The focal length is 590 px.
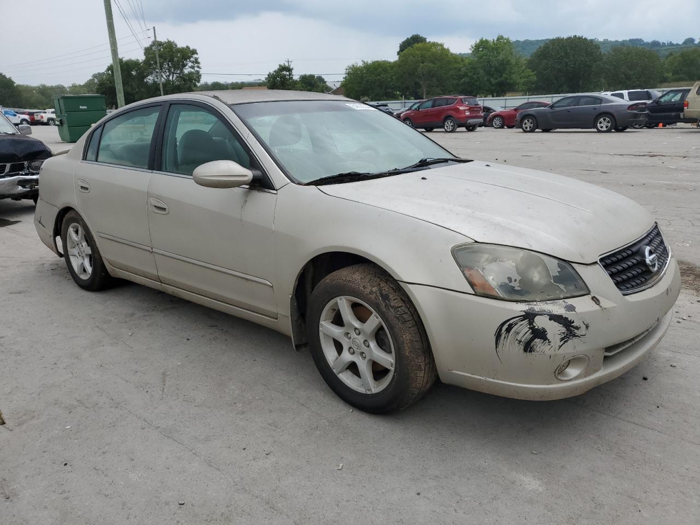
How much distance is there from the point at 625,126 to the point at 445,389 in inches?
785

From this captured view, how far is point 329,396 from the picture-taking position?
3.21m

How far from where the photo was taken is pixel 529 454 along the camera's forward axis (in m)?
2.64

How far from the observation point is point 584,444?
2684mm

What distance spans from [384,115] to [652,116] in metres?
19.5

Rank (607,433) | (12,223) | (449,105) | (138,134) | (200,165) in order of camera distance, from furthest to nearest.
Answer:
1. (449,105)
2. (12,223)
3. (138,134)
4. (200,165)
5. (607,433)

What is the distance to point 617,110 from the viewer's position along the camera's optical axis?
20109mm

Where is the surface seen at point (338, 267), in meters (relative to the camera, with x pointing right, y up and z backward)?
(-0.06, -0.02, -3.15)

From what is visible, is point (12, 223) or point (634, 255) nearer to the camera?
point (634, 255)

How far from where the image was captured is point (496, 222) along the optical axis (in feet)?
8.77

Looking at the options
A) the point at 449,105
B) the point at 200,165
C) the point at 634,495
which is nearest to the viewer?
the point at 634,495

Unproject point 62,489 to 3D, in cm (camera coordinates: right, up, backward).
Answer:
(-121, -95, -250)

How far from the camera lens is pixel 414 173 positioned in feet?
11.4

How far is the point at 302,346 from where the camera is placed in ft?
11.1

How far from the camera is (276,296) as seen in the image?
129 inches

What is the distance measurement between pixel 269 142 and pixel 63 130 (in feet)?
72.0

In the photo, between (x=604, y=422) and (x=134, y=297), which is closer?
(x=604, y=422)

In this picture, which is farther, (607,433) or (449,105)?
(449,105)

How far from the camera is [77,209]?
15.5 feet

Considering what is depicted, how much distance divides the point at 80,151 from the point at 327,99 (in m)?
2.22

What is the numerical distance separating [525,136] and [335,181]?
19.2 metres

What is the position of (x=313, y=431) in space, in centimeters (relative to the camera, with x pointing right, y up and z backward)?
(-18, -82, -287)

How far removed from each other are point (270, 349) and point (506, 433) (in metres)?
1.64
